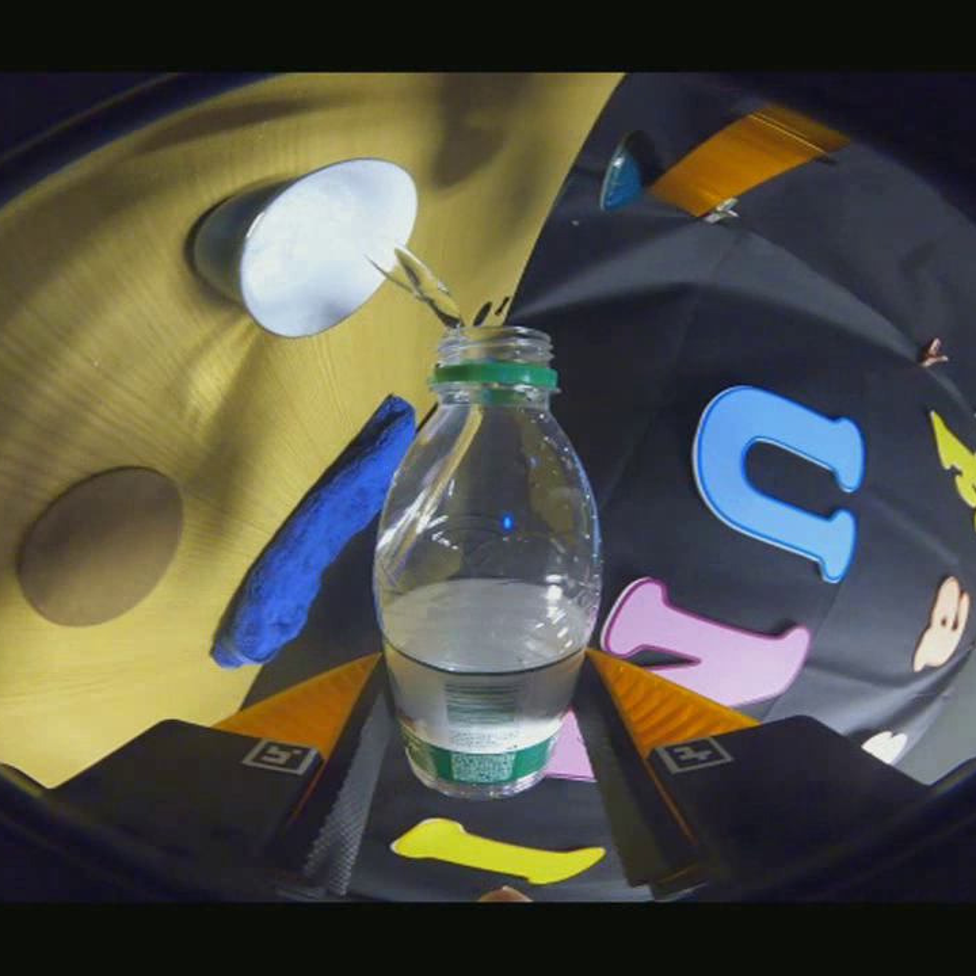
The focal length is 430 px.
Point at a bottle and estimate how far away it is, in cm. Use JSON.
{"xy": [490, 530], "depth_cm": 9.8}
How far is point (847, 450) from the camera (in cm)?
42.4
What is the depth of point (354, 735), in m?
0.090
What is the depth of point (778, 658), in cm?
47.9
